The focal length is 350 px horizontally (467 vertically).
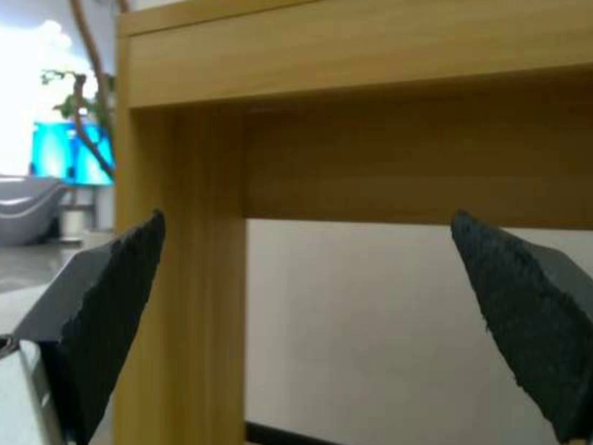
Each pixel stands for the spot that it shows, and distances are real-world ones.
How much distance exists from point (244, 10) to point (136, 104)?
0.176 m

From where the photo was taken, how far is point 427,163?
662mm

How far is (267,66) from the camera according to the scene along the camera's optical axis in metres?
0.420

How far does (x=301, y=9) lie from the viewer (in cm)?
40.3

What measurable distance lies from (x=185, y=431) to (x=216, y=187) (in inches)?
13.53

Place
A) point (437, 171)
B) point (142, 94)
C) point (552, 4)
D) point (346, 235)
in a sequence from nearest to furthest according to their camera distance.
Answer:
point (552, 4), point (142, 94), point (437, 171), point (346, 235)

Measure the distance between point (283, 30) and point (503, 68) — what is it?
23.0 cm

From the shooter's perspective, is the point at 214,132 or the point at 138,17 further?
the point at 214,132

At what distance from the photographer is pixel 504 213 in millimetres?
625

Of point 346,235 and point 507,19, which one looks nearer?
point 507,19

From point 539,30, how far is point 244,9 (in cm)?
30.9

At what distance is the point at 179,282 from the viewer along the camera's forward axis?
58.9 centimetres

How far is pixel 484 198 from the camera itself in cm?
63.2

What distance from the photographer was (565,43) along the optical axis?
316mm

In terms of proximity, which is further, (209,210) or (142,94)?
(209,210)

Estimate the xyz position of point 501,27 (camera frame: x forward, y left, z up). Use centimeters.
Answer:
(33.3, -19.0, 13.6)

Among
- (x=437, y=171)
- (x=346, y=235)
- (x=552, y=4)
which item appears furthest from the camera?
(x=346, y=235)

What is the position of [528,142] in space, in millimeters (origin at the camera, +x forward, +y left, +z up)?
(602, -390, 100)

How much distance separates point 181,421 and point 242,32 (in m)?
0.494

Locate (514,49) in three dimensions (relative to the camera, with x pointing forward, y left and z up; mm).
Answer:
(330, -200, 119)

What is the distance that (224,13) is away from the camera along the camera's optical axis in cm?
43.6

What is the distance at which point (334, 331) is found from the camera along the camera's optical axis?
117.1cm

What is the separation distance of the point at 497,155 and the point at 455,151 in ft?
0.216
